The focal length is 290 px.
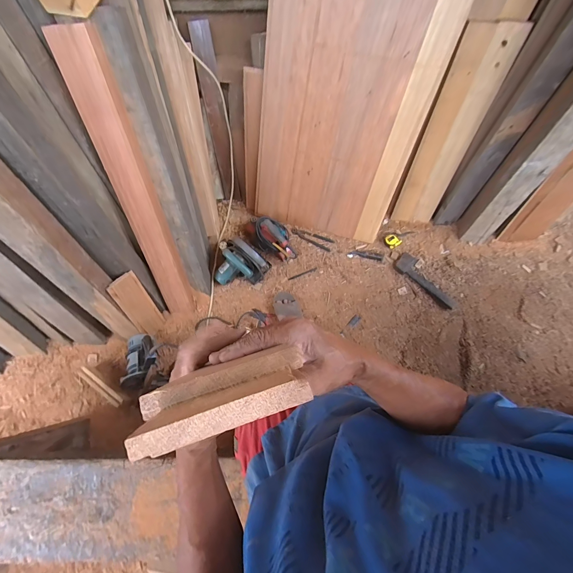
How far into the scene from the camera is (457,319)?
132.5 cm

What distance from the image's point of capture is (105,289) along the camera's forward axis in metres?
1.017

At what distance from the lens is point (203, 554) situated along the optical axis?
0.331 meters

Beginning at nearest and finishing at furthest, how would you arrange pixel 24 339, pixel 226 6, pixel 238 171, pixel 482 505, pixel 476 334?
pixel 482 505 < pixel 226 6 < pixel 24 339 < pixel 476 334 < pixel 238 171

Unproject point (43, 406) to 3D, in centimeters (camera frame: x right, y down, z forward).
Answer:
(-97.6, 48.3, 117.9)

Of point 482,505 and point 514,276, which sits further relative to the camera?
point 514,276

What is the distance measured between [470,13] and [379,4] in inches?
10.38

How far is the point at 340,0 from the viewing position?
877mm

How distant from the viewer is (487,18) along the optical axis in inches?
33.47

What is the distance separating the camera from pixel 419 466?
292mm

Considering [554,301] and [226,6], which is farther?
[554,301]

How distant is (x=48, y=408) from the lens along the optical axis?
1179mm

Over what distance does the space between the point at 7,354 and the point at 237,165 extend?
1272 mm

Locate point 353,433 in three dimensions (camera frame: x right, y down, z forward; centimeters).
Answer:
(8.5, 18.5, 37.0)

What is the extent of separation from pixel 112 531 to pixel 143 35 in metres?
1.208

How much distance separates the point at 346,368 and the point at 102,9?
3.165 feet

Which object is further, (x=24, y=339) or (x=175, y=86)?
(x=24, y=339)

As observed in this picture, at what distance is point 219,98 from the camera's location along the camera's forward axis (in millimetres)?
1225

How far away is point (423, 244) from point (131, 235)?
131.7 cm

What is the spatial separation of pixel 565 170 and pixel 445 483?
1269 mm

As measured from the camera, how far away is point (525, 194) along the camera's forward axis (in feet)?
3.747

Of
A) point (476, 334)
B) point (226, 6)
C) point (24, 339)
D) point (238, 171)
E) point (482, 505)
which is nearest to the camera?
point (482, 505)

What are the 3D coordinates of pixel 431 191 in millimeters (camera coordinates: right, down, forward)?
(669, -438, 1348)
